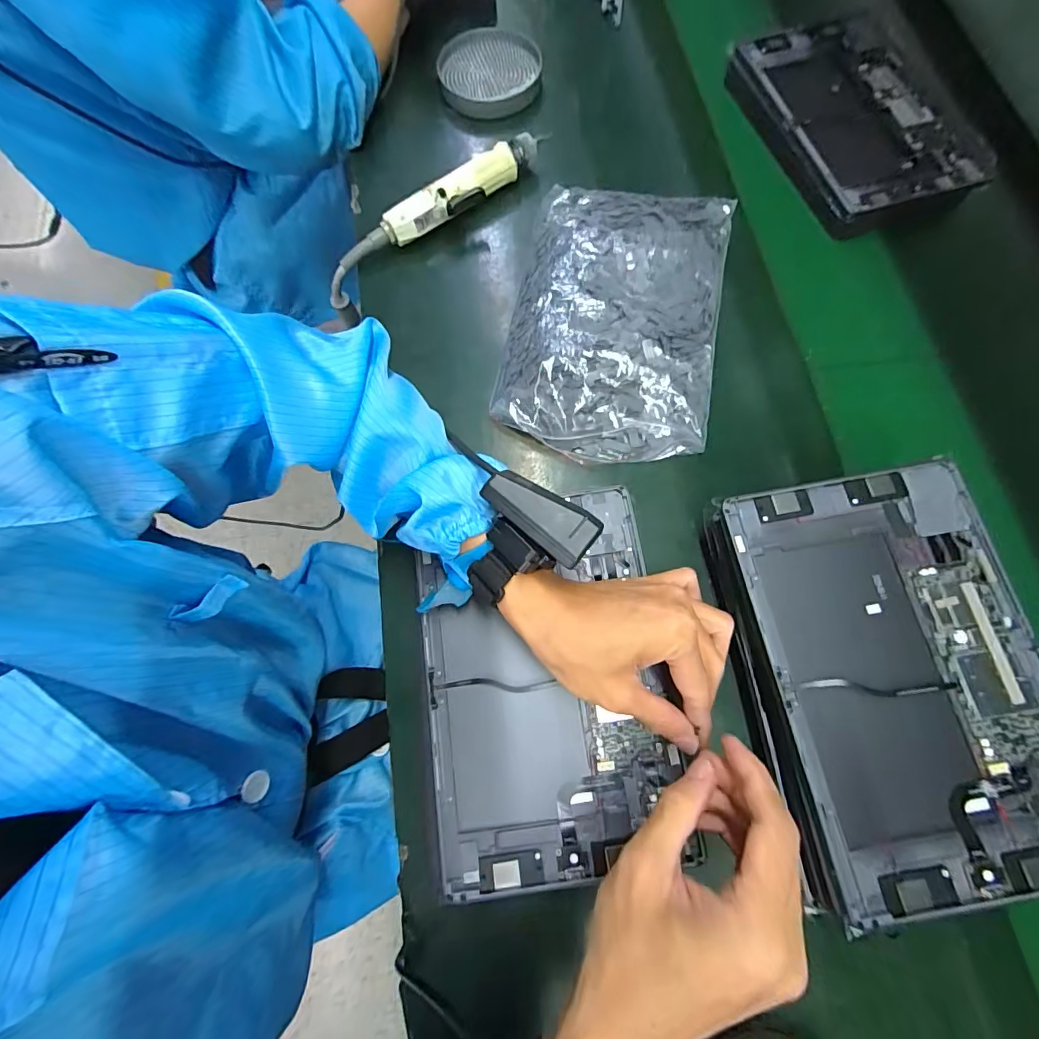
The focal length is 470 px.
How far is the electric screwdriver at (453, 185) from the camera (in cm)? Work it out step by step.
Opposite edges: (384, 232), (541, 139)
Real size parallel to the image plane ~ 18.3 cm
Size in the image = sqrt((541 - 384)**2 + (232 - 139)**2) = 182 px
Depth = focal length * real size / size in the image = 470 * 18.3 / 182 = 47.3 cm
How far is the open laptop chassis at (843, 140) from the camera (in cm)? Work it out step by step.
Opposite edges: (789, 28), (924, 216)
Real size parallel to the image plane ~ 24.3 cm
Size in the image = sqrt((924 - 789)**2 + (216 - 28)**2) = 231 px
Depth = focal length * real size / size in the image = 470 * 24.3 / 231 = 49.4 cm
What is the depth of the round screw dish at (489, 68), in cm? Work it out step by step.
Opposite edges: (436, 73), (542, 73)
Real size parallel to the image plane ~ 11.9 cm
Size in the image = 542 - 436 = 106 px
Depth = focal length * real size / size in the image = 470 * 11.9 / 106 = 52.8 cm
